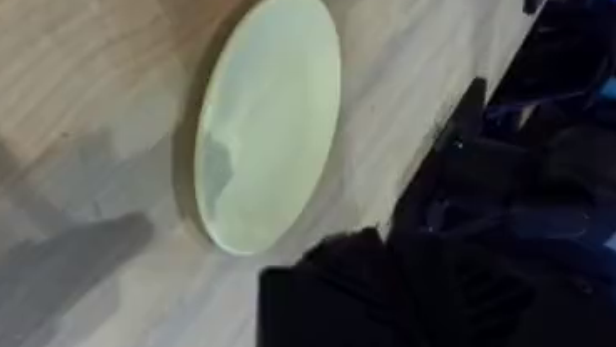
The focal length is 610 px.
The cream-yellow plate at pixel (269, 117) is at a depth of 27.0 centimetres.
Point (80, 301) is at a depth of 19.2 centimetres.
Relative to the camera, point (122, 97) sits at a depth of 18.6 centimetres.
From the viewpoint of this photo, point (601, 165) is 48.4 centimetres away.
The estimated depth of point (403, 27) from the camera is 39.2 centimetres.
